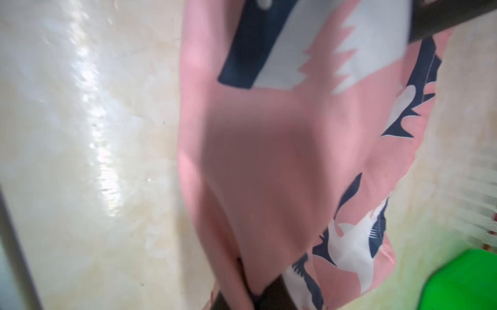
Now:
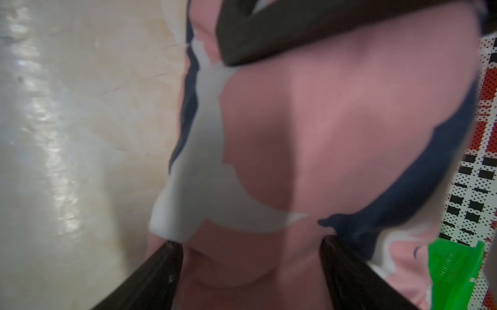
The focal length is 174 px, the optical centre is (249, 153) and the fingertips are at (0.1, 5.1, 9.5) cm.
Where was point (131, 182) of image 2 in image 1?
[148, 151]
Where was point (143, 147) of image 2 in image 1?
[160, 114]
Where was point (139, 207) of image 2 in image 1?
[156, 177]
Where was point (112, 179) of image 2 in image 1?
[131, 147]
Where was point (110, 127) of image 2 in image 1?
[129, 92]
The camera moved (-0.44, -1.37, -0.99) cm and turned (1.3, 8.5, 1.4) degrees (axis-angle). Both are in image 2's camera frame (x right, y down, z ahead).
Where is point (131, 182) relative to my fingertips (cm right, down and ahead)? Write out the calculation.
Same point in image 1: (148, 151)
Lens distortion: small
With the camera's turn undone = (148, 151) rotated by (-1.3, -8.5, -1.4) degrees = (110, 158)
Shift in y = 158 - 182 = -24 px
Pixels from centre = 158 - 153 = 5 px
Depth = (focal length * move down - pixels from centre * move ahead) / shift = (174 * (-1.37) - 5 * (-0.99)) / (-24) = (-238.38 - (-4.95)) / (-24) = -233.43 / (-24) = 9.7 cm
Right of the camera = (x - centre x) * depth / focal length = (131 - 249) * 9.7 / 174 = -6.6 cm
Down from the camera = (y - centre y) * depth / focal length = (182 - 153) * 9.7 / 174 = 1.6 cm
Offset = (right, down, depth) - fingertips = (-6.6, 1.6, 9.7) - (0.1, 5.1, 9.5) = (-6.7, -3.5, 0.2) cm
Would closing now pinch that exact spot? no
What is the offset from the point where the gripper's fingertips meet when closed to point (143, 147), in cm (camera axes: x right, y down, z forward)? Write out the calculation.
Same point in image 1: (160, 114)
Lens distortion: small, but non-square pixels can throw off triangulation
Depth by eye: about 10.4 cm
Right of the camera = (x - centre x) * depth / focal length = (143 - 249) * 10.4 / 174 = -6.3 cm
Down from the camera = (y - centre y) * depth / focal length = (147 - 153) * 10.4 / 174 = -0.4 cm
Offset = (right, down, depth) - fingertips = (-6.3, -0.4, 10.4) - (0.1, 5.1, 9.5) = (-6.4, -5.5, 0.9) cm
Would closing now pinch that exact spot? no
